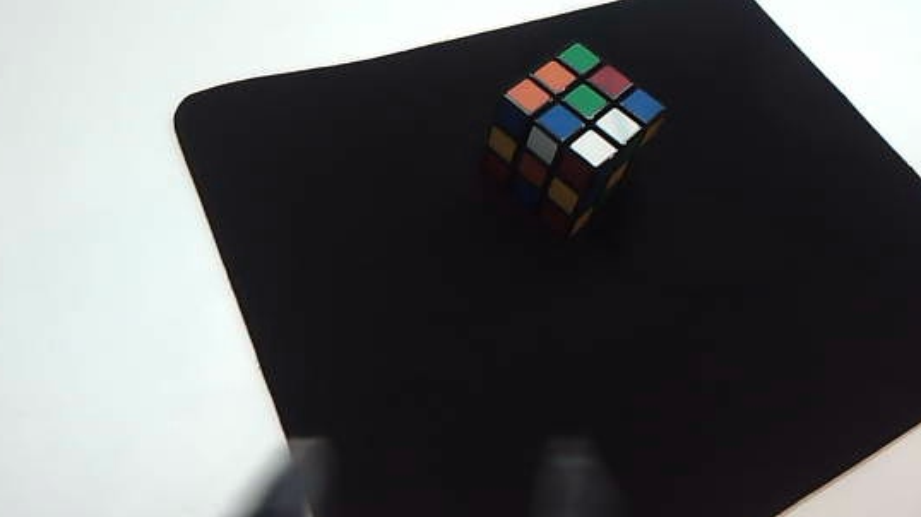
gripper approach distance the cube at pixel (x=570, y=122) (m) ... 0.244
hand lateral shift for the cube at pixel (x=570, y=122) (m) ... right by 0.033
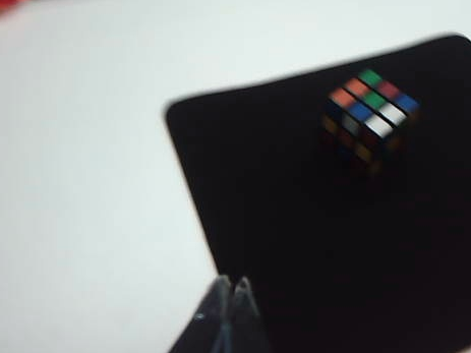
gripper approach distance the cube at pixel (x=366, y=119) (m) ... 0.260
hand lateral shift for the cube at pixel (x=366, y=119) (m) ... right by 0.079
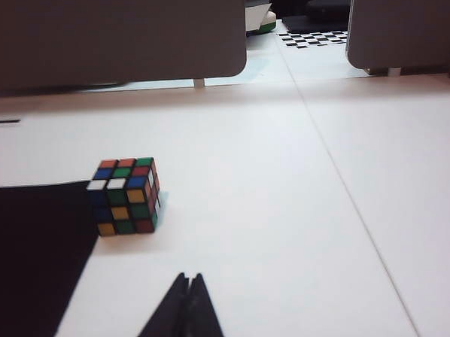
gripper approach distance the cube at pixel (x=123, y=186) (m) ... 0.197
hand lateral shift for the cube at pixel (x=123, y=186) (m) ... left by 0.090
